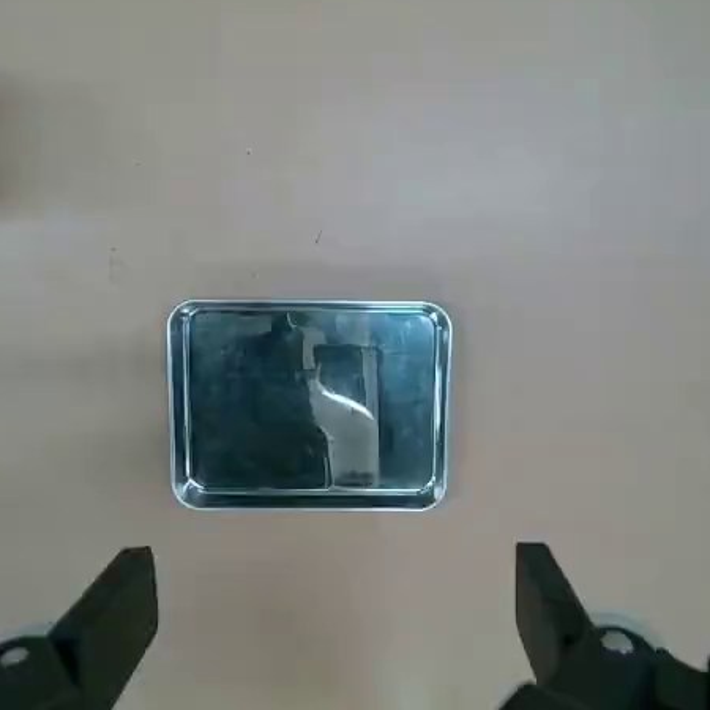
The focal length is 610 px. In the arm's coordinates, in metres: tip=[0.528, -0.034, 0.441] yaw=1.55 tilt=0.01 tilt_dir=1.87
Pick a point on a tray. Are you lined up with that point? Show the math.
Tray: pixel (310, 406)
Spot straight below the gripper: (362, 341)
Gap right in the picture ≈ -0.052 m
Gap up in the picture ≈ -0.063 m
Picture right, in the arm's axes = (cos(yaw), sin(yaw)) = (cos(1.55), sin(1.55)) = (0.021, 1.000)
Picture up, in the arm's axes = (-sin(yaw), cos(yaw)) = (-1.000, 0.021)
Move = gap right · picture right + gap up · picture up = -0.052 · (0.021, 1.000) + (-0.063) · (-1.000, 0.021) = (0.062, -0.053) m
New position = tip + move = (0.528, -0.034) + (0.062, -0.053) = (0.590, -0.087) m
Length of the move = √(0.062² + (-0.053)²) = 0.082 m
Lined up (within 0.02 m)? 0.082 ≥ 0.02, so no
